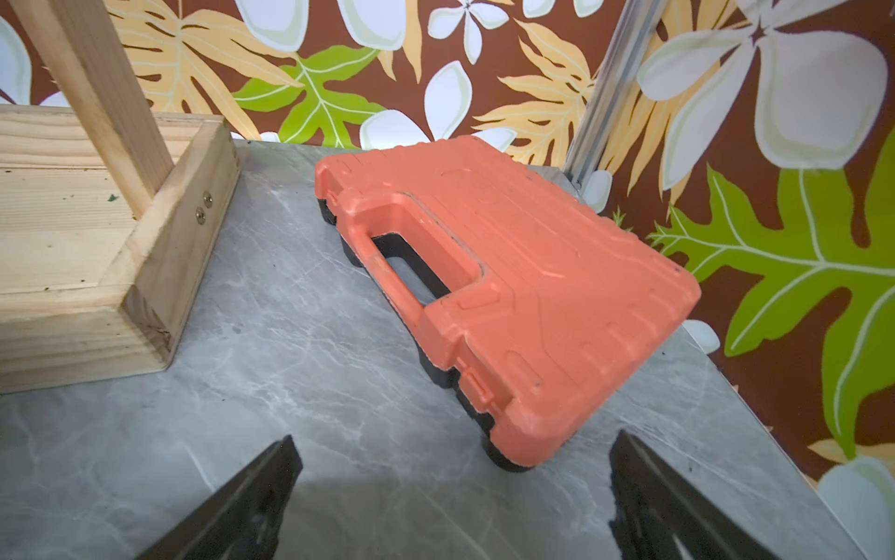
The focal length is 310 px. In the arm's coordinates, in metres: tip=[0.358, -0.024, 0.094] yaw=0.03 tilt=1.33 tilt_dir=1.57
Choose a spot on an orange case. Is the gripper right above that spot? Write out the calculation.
Orange case: at (564, 304)
Where the gripper would land: (433, 537)
Error right in the picture ≈ 0.068 m
Error up in the picture ≈ 0.093 m
Picture right, in the arm's axes = (cos(yaw), sin(yaw)) = (cos(0.03), sin(0.03)) = (1.000, 0.030)
Picture up, in the arm's axes = (-sin(yaw), cos(yaw)) = (-0.030, 1.000)
Move = error right · picture right + error up · picture up = 0.068 · (1.000, 0.030) + 0.093 · (-0.030, 1.000) = (0.065, 0.095) m
New position = tip + move = (0.358, -0.024) + (0.065, 0.095) = (0.423, 0.071) m
Length of the move = √(0.065² + 0.095²) = 0.115 m
Lined up (within 0.02 m)? 0.115 ≥ 0.02, so no
